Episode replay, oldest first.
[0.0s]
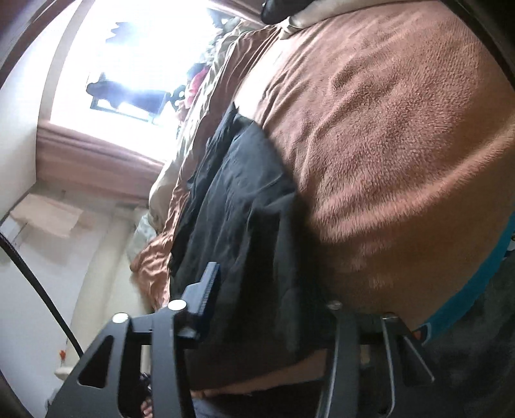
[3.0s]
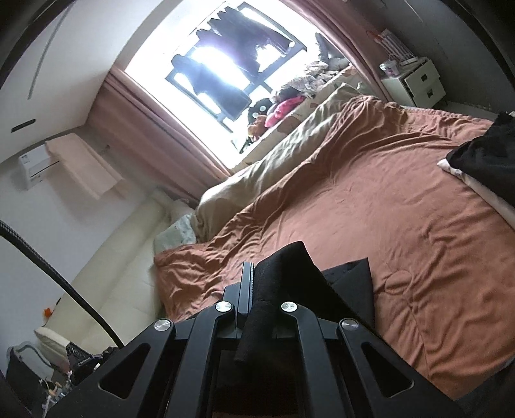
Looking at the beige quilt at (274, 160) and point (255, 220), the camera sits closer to point (255, 220).
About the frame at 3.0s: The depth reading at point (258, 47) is 146.6 centimeters.
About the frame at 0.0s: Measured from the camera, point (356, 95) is 9.7 centimeters away.
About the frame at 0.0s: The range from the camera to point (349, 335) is 5.6 centimeters.
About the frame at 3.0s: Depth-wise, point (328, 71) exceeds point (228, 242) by 23.4 centimeters.
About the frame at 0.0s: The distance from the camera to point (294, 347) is 7.7 centimeters.
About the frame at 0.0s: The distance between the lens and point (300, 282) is 9.3 centimeters.
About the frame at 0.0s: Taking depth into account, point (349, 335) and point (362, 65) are 16.0 centimeters apart.
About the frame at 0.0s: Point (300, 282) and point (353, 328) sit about 3.9 centimeters from each other.
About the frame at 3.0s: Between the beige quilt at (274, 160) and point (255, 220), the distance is 39.9 centimeters.
